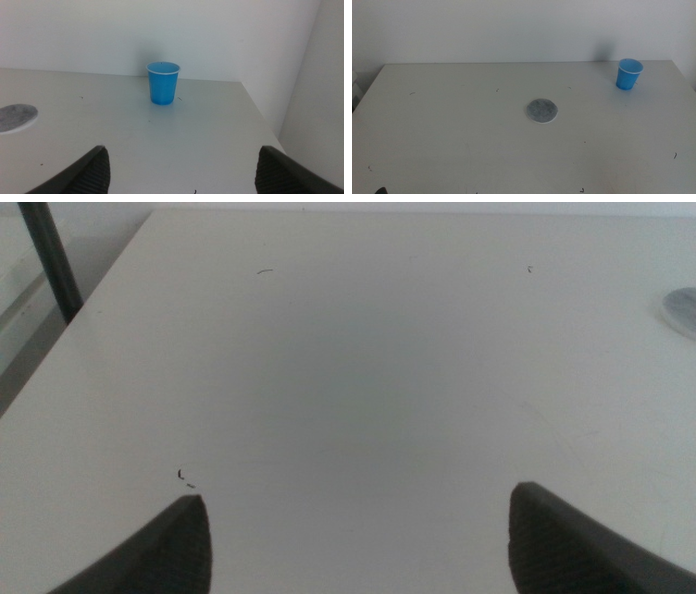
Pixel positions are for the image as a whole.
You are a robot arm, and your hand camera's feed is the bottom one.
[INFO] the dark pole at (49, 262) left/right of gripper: left
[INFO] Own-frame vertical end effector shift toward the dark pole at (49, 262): up
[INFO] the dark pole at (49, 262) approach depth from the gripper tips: 289 mm
